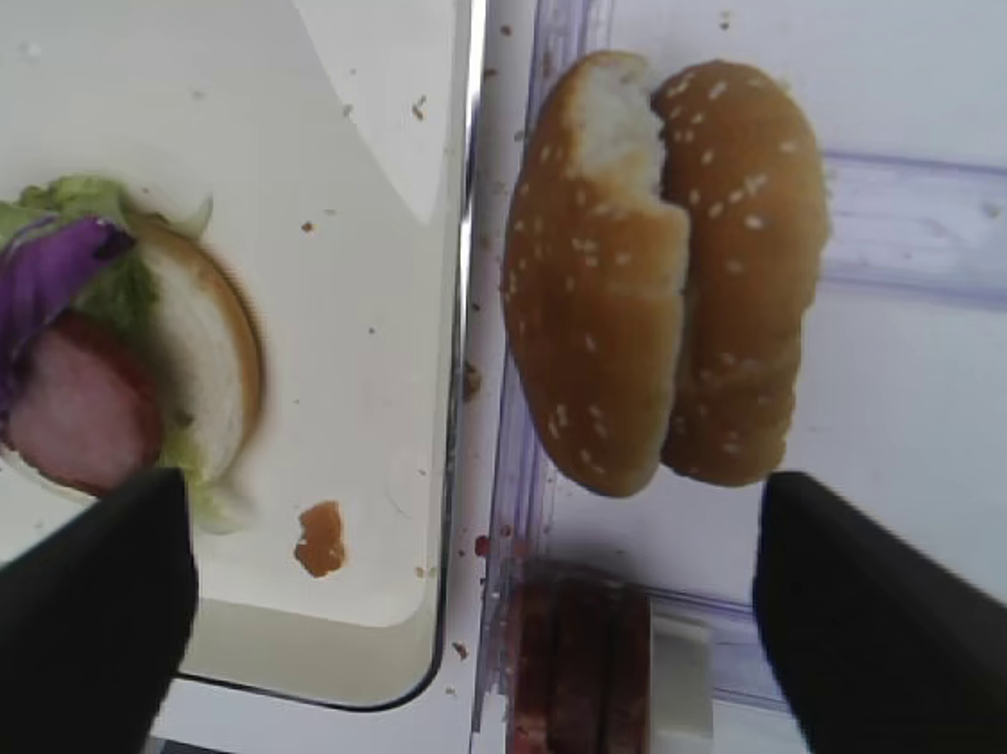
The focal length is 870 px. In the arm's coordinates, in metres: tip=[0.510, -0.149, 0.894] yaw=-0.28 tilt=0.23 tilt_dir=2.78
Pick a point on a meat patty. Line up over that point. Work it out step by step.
Meat patty: pixel (83, 423)
Where the gripper would land: (529, 395)
Offset right in the image ≈ -0.125 m
Offset up in the image ≈ -0.041 m
Image right, in the arm's axes = (cos(yaw), sin(yaw)) = (cos(-0.28), sin(-0.28)) = (0.961, -0.276)
Image up, in the arm's axes = (-sin(yaw), cos(yaw)) = (0.276, 0.961)
Move = offset right × image right + offset up × image up = -0.125 × (0.961, -0.276) + (-0.041) × (0.276, 0.961) = (-0.131, -0.005) m
New position = tip + move = (0.510, -0.149) + (-0.131, -0.005) = (0.379, -0.154) m
Distance to move = √((-0.131)² + (-0.005)²) = 0.131 m
Lined up already (within 0.02 m)? 0.131 ≥ 0.02, so no
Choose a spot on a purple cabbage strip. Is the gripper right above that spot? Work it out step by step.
Purple cabbage strip: pixel (15, 296)
Where the gripper would land: (529, 395)
Offset right in the image ≈ -0.132 m
Offset up in the image ≈ -0.004 m
Image right, in the arm's axes = (cos(yaw), sin(yaw)) = (cos(-0.28), sin(-0.28)) = (0.961, -0.276)
Image up, in the arm's axes = (-sin(yaw), cos(yaw)) = (0.276, 0.961)
Move = offset right × image right + offset up × image up = -0.132 × (0.961, -0.276) + (-0.004) × (0.276, 0.961) = (-0.128, 0.033) m
New position = tip + move = (0.510, -0.149) + (-0.128, 0.033) = (0.382, -0.116) m
Distance to move = √((-0.128)² + 0.033²) = 0.132 m
Lined up (within 0.02 m)? 0.132 ≥ 0.02, so no
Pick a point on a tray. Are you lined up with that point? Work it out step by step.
Tray: pixel (119, 36)
Where the gripper would land: (529, 395)
Offset right in the image ≈ -0.123 m
Offset up in the image ≈ 0.055 m
Image right, in the arm's axes = (cos(yaw), sin(yaw)) = (cos(-0.28), sin(-0.28)) = (0.961, -0.276)
Image up, in the arm's axes = (-sin(yaw), cos(yaw)) = (0.276, 0.961)
Move = offset right × image right + offset up × image up = -0.123 × (0.961, -0.276) + 0.055 × (0.276, 0.961) = (-0.103, 0.087) m
New position = tip + move = (0.510, -0.149) + (-0.103, 0.087) = (0.407, -0.062) m
Distance to move = √((-0.103)² + 0.087²) = 0.135 m
Lined up (within 0.02 m)? 0.135 ≥ 0.02, so no
